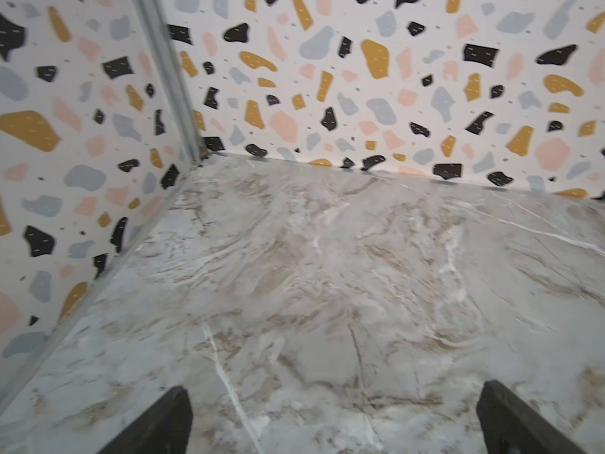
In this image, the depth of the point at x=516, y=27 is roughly 0.407m.
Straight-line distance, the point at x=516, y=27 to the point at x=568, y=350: 0.419m.
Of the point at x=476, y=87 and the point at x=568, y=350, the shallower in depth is the point at x=568, y=350.
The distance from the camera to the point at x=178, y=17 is 0.527m.
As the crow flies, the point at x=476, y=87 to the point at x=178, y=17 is 0.506m.
